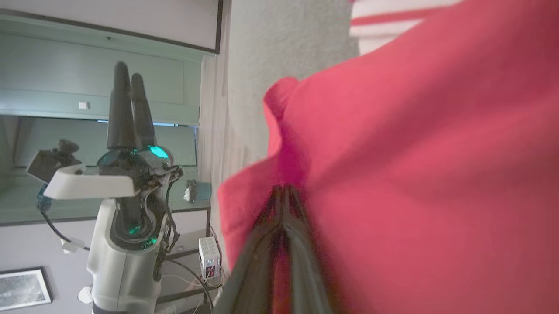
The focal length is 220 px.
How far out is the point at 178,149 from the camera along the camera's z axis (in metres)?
2.382

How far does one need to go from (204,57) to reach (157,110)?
0.739 metres

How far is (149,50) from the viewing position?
204.0cm

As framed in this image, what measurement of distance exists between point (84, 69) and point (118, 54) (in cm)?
33.4

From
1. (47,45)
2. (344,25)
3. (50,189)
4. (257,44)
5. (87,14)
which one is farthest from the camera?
(47,45)

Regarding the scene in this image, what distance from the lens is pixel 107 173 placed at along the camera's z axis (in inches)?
7.57

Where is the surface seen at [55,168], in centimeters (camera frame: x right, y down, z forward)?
(-21.9, -0.6, 20.0)

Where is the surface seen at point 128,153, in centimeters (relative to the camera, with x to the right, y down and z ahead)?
(-14.7, -2.0, 20.5)

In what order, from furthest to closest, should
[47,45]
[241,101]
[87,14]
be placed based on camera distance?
[47,45], [87,14], [241,101]

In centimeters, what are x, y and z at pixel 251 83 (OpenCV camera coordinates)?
(-3.8, -12.4, 29.3)

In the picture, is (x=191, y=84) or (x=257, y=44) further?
(x=191, y=84)

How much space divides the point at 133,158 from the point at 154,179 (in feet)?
0.095

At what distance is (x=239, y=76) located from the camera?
34.7 cm

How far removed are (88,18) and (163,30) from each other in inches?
19.90

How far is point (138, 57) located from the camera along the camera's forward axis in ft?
6.750

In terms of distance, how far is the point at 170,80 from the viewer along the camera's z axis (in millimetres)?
2199

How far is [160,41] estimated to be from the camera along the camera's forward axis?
5.513 ft

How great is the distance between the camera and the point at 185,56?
2.156 metres

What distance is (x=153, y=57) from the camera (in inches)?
82.71

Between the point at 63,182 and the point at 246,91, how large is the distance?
0.236 meters

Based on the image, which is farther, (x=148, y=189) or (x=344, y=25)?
(x=148, y=189)

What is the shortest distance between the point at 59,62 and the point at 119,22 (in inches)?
33.34

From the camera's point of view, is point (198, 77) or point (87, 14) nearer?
point (87, 14)
